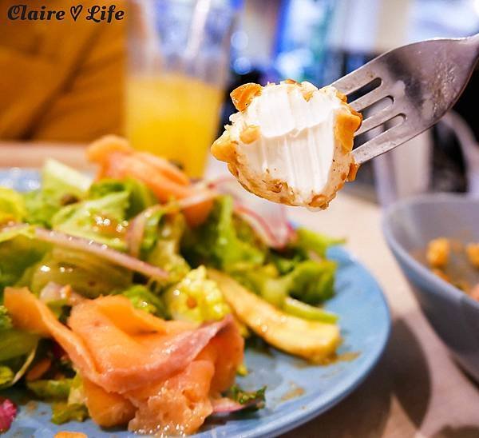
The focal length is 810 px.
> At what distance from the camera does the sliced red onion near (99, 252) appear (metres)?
0.309 metres.
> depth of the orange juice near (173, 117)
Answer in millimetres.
Close to 523 millimetres.
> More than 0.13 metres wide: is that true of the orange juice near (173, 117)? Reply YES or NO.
NO.
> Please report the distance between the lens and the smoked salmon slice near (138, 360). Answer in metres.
Depth: 0.273 metres.
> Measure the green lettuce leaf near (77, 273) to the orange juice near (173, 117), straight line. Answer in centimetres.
roughly 23.4 centimetres
